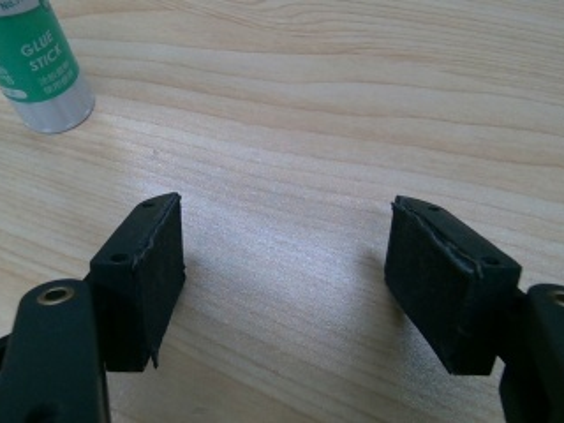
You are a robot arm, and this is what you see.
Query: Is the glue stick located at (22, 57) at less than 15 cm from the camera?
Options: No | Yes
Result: Yes
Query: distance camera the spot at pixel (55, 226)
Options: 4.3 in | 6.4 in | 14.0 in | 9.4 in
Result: 4.3 in
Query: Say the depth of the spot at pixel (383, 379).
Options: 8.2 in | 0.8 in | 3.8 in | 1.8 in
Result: 3.8 in
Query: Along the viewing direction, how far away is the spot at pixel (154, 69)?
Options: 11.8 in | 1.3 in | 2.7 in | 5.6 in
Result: 5.6 in
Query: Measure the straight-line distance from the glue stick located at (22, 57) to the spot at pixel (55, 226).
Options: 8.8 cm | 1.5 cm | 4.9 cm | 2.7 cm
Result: 4.9 cm
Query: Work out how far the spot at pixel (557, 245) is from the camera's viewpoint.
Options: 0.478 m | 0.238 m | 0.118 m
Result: 0.118 m
